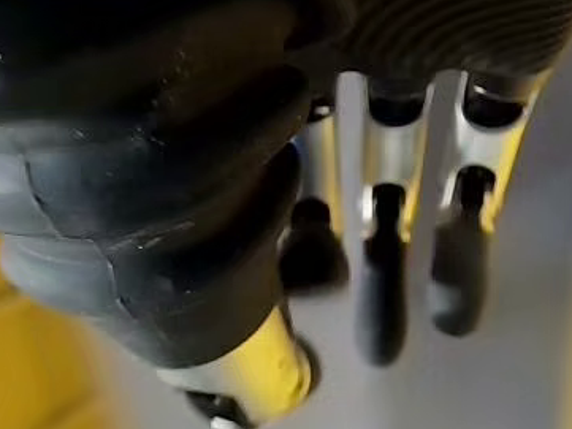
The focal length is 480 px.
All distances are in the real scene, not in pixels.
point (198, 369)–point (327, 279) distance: 5.5 centimetres
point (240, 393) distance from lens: 10.1 centimetres
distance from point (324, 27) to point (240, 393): 7.3 centimetres
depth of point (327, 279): 13.5 centimetres
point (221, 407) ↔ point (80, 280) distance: 5.0 centimetres
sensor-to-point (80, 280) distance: 6.9 centimetres
